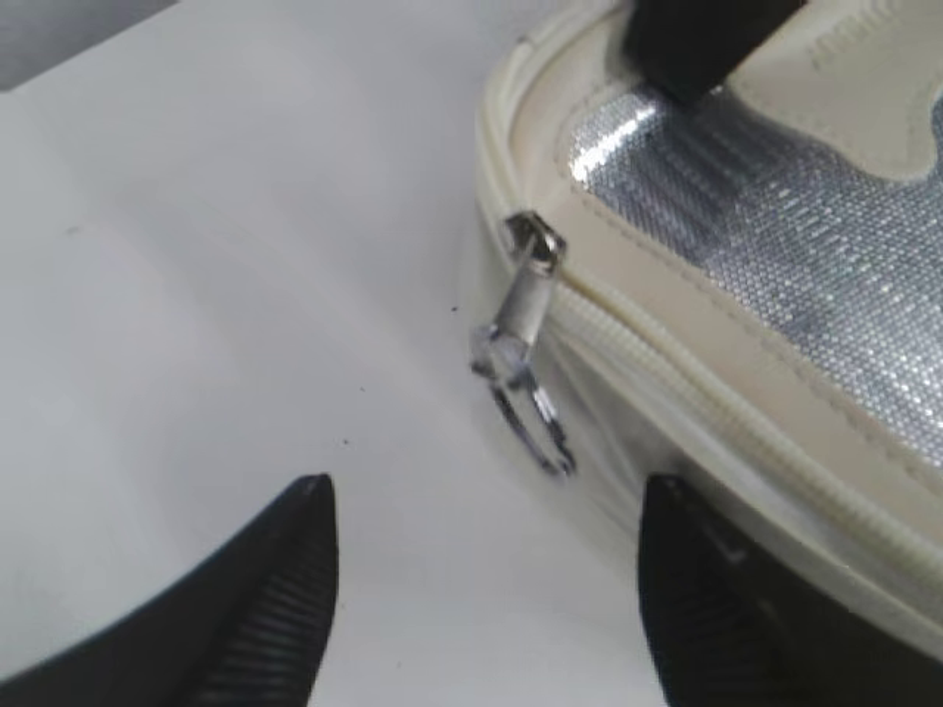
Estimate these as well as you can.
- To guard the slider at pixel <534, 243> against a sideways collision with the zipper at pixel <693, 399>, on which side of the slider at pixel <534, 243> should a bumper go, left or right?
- right
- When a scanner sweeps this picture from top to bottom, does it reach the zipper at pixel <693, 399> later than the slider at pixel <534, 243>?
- yes
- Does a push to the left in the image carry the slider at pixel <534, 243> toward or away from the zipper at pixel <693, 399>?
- away from
